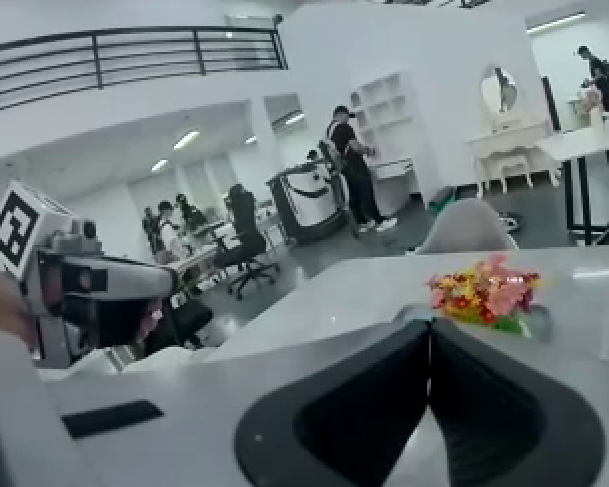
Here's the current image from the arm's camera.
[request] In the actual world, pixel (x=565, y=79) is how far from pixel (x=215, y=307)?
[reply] roughly 21.4 feet
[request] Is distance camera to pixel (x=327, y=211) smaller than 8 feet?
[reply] no
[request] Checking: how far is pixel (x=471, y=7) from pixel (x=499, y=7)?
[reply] roughly 2.1 feet
